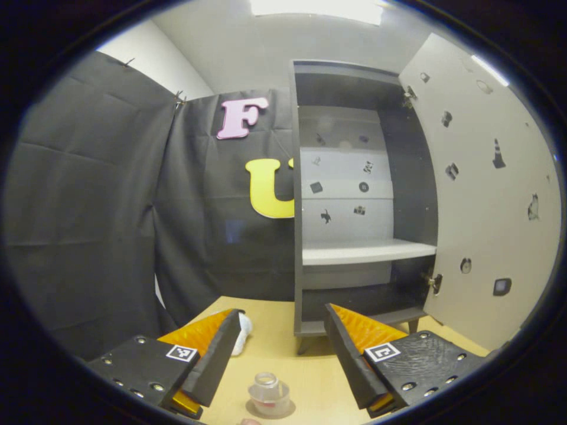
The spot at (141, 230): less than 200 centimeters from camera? Yes.
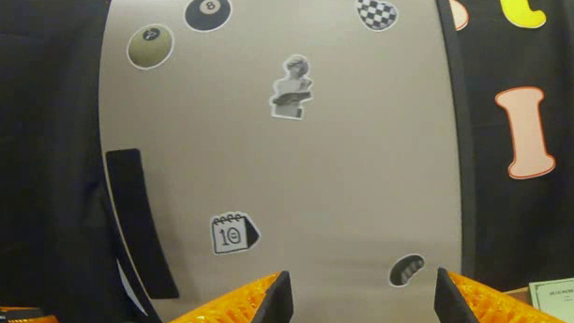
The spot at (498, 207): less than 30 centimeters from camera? No.
